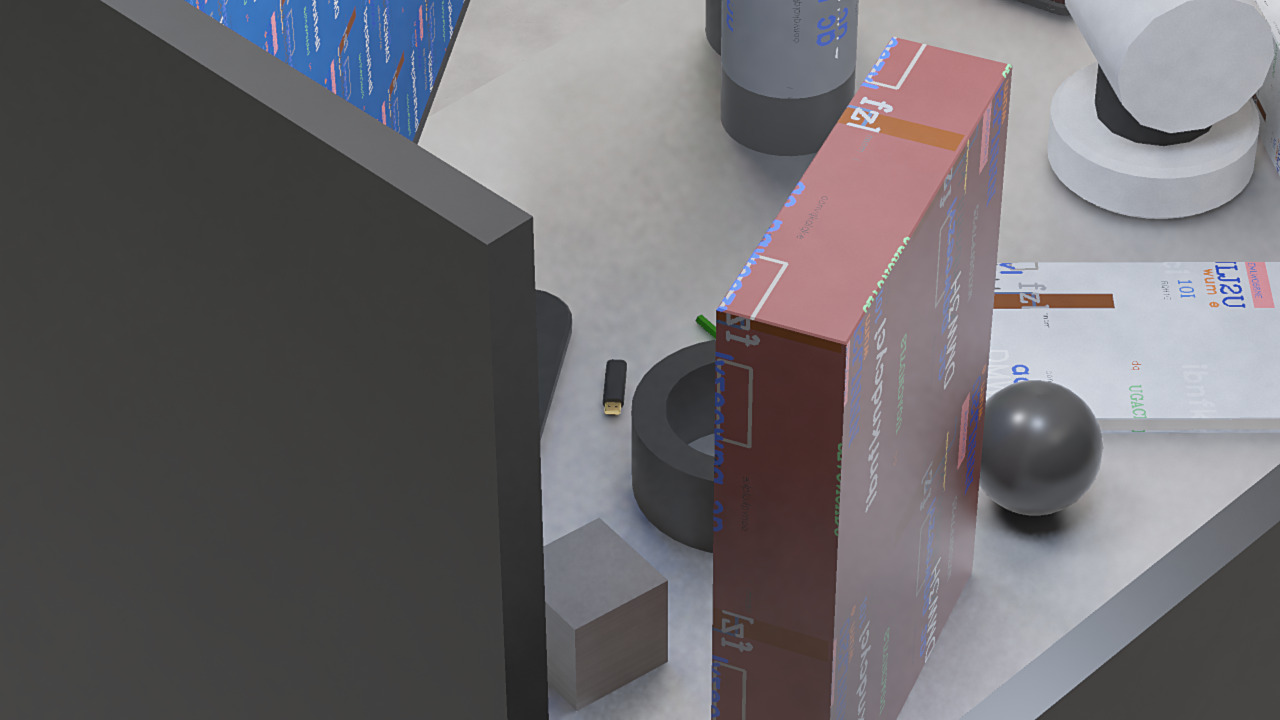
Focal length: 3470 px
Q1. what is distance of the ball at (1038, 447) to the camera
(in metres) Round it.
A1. 1.7 m.

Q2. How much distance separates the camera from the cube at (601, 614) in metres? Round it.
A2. 1.6 m.

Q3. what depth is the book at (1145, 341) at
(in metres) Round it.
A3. 1.8 m.

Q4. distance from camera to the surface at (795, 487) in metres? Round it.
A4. 1.4 m.

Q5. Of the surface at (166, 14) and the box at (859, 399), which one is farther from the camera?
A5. The box at (859, 399).

